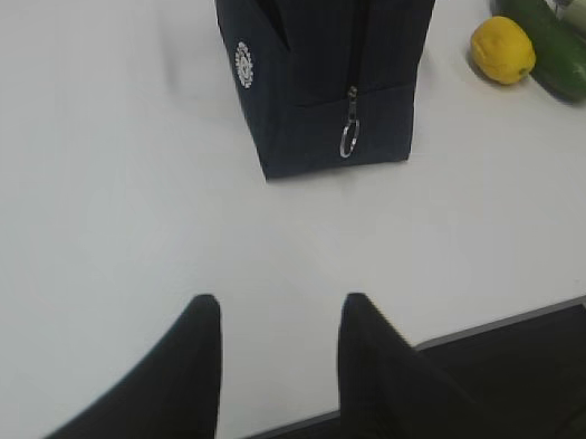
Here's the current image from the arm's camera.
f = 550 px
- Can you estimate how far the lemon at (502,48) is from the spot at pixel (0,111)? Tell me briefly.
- Somewhere around 42.4 cm.
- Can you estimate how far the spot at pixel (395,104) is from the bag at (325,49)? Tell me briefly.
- Somewhere around 7.9 cm.
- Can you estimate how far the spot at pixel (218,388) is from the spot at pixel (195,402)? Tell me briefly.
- Somewhere around 2.5 cm.
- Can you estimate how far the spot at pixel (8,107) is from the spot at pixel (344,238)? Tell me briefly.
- Somewhere around 29.5 cm.
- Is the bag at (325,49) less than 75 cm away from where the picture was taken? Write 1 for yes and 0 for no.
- 1
